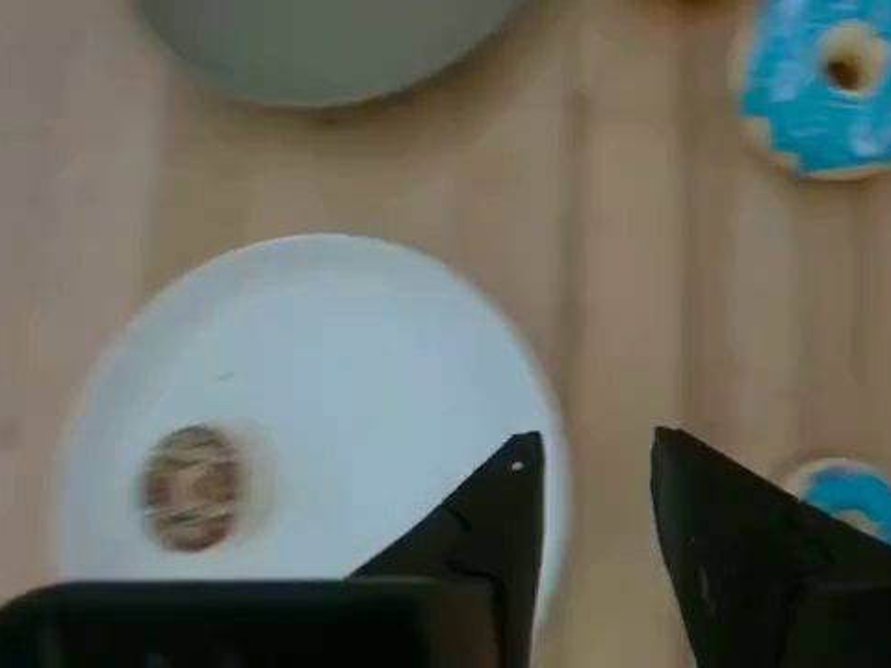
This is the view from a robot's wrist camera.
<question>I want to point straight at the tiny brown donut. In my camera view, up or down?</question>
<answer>Down.</answer>
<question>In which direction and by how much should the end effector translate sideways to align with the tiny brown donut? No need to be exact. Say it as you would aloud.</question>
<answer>Left: fourteen centimetres.</answer>
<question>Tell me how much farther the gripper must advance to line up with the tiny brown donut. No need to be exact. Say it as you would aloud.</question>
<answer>Ten centimetres.</answer>
